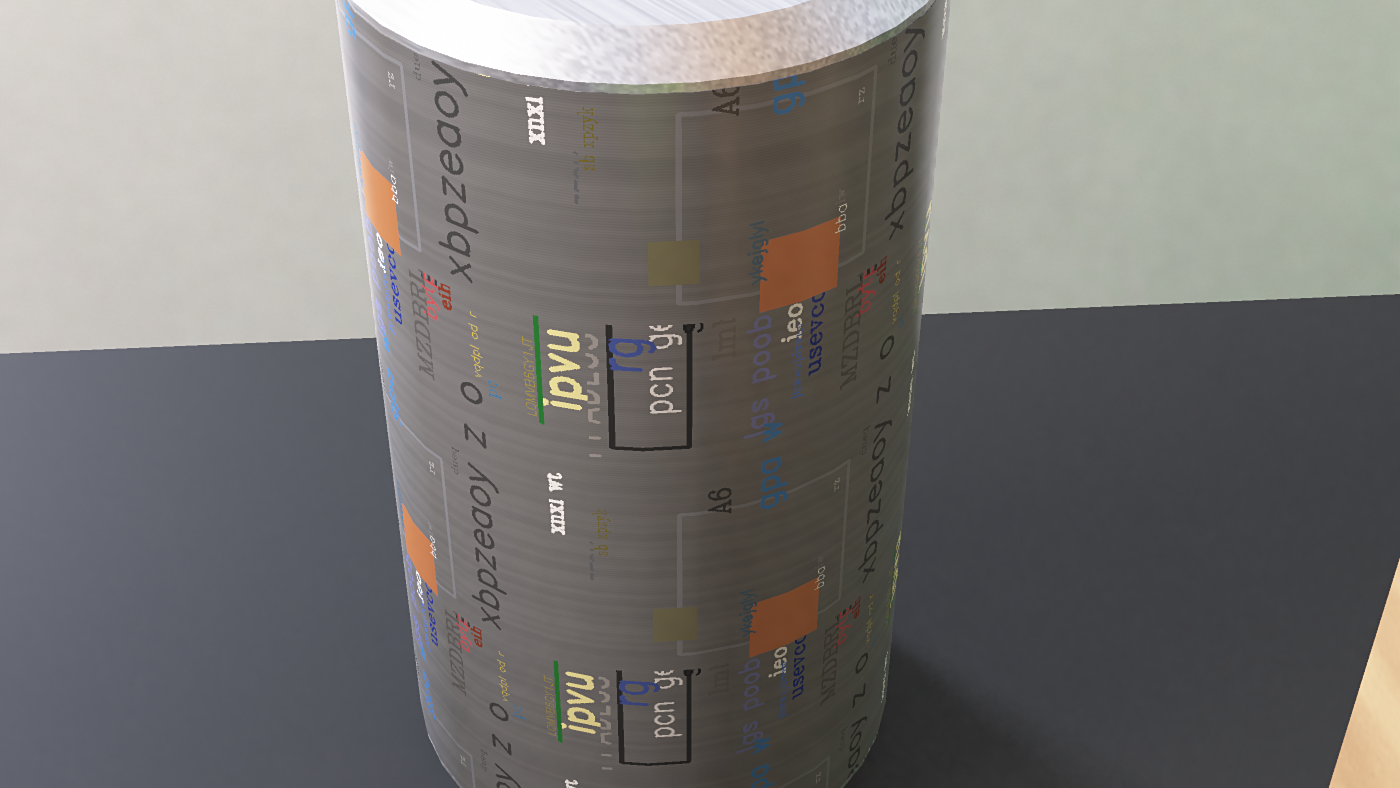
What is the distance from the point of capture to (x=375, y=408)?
0.33 m

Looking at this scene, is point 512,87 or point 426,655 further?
point 426,655

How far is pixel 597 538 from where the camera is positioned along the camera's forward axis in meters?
0.22

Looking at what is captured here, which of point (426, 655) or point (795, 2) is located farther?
point (426, 655)

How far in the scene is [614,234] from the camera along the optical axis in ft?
0.63

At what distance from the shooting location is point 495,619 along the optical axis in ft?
0.76

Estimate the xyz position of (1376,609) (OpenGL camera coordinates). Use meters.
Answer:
(0.102, -0.033, -0.295)

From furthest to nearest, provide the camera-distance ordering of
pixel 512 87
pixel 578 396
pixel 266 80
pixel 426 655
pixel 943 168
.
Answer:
pixel 943 168 > pixel 266 80 > pixel 426 655 > pixel 578 396 > pixel 512 87

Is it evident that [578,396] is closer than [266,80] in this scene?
Yes

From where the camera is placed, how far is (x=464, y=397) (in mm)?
213

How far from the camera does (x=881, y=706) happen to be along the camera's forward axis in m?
0.27

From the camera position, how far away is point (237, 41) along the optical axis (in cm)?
55.9

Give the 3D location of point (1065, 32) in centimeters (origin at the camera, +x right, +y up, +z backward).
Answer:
(10.8, 10.7, -57.9)

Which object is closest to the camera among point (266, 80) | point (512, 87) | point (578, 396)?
point (512, 87)

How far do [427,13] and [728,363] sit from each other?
47 millimetres

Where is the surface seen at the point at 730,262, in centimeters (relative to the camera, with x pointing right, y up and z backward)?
(0.3, 1.3, -19.6)

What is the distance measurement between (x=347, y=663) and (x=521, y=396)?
0.304ft

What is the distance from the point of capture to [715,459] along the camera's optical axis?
212 mm

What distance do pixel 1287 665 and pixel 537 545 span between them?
12.5 centimetres

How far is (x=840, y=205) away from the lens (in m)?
0.20

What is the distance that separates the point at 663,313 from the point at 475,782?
0.287 ft

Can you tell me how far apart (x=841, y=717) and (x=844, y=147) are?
88mm

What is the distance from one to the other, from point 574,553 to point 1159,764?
0.325ft
